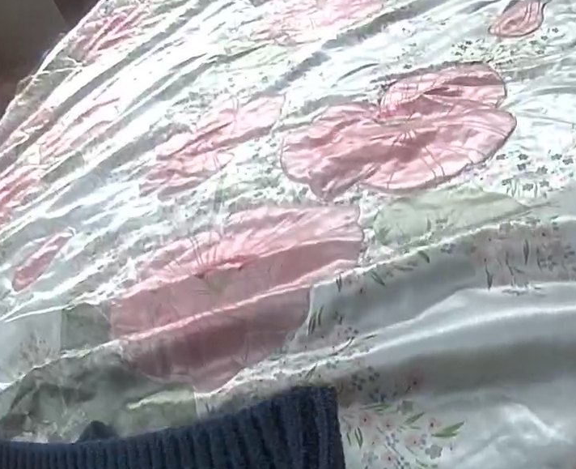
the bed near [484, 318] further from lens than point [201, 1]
no
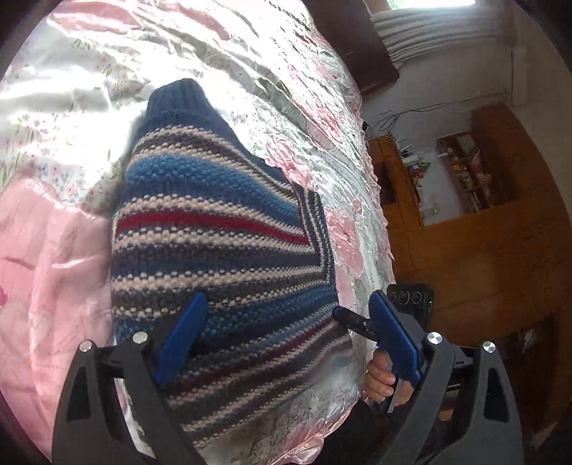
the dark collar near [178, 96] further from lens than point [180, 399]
yes
